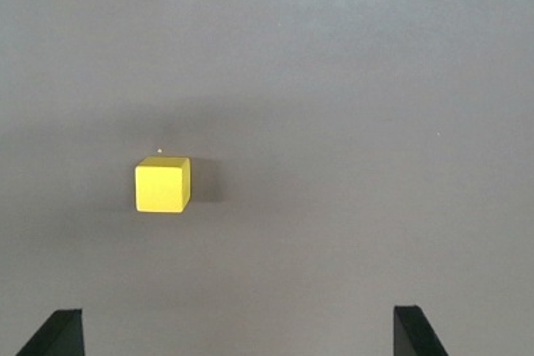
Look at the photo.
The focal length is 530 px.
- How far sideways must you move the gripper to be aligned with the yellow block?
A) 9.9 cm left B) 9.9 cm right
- A) 9.9 cm left
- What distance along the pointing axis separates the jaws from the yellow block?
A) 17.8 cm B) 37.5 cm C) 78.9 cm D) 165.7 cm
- B) 37.5 cm
